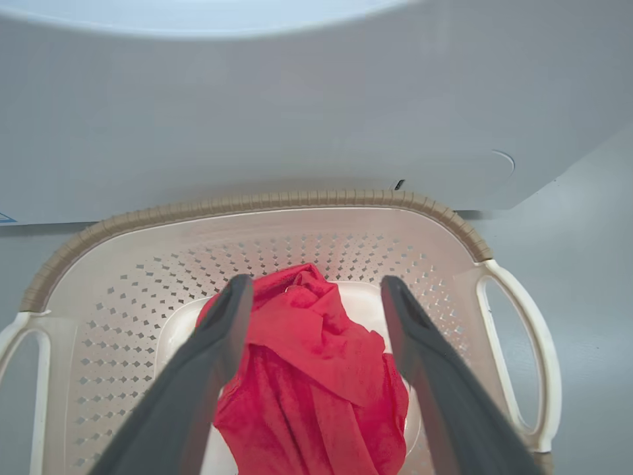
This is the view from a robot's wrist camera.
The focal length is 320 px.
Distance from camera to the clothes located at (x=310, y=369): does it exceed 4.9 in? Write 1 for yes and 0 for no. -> 1
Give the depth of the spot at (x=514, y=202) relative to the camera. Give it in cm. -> 35.7 cm.
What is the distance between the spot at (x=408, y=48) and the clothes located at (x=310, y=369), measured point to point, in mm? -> 197 mm.
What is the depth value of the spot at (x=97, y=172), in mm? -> 234 mm.
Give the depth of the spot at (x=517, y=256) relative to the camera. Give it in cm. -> 35.4 cm.
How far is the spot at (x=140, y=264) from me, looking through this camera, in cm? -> 23.1 cm.
